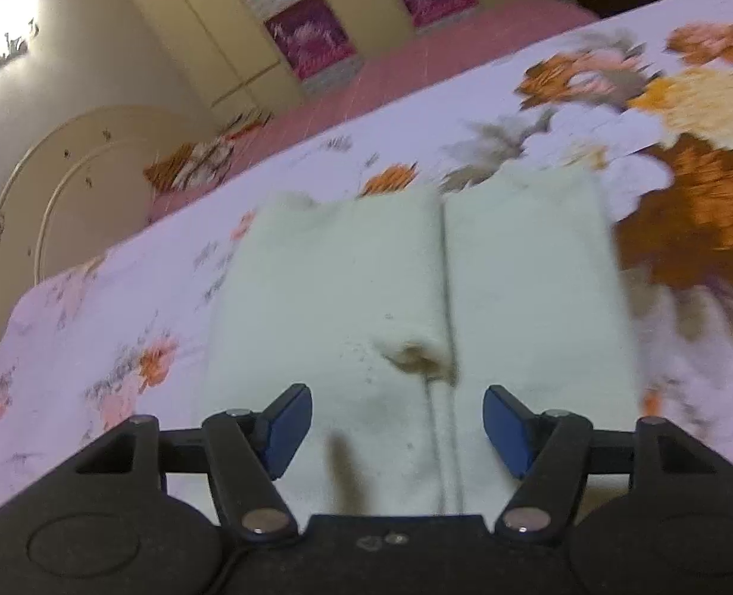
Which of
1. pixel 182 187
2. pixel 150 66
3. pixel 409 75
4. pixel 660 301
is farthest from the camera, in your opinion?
pixel 150 66

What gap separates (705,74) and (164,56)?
2.81 metres

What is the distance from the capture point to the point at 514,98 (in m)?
0.36

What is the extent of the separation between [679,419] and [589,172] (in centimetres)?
16.2

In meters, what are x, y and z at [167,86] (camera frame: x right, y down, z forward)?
(-1.196, -1.226, 2.218)

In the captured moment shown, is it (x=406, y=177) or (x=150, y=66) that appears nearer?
(x=406, y=177)

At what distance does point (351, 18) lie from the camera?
7.018 ft

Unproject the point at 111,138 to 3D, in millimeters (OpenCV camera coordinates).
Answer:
(-1182, -712, 1700)

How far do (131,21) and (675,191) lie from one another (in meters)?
2.87

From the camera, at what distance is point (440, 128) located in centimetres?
39.3

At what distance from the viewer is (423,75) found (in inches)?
53.05

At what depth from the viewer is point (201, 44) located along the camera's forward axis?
225.3cm

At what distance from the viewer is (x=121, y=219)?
66.15 inches

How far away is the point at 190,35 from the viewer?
220.3 cm

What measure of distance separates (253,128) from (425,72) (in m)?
1.30

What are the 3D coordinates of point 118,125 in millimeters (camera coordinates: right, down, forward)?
(-1192, -802, 1757)

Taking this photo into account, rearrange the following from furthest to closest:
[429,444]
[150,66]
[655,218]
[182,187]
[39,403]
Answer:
1. [150,66]
2. [182,187]
3. [39,403]
4. [655,218]
5. [429,444]

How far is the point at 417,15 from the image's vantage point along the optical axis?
210.6 centimetres

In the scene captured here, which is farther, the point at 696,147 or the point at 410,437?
the point at 696,147

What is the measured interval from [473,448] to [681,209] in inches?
6.84

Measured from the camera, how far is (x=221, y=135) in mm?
2464

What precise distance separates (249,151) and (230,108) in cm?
84.8

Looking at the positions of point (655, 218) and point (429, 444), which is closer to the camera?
point (429, 444)
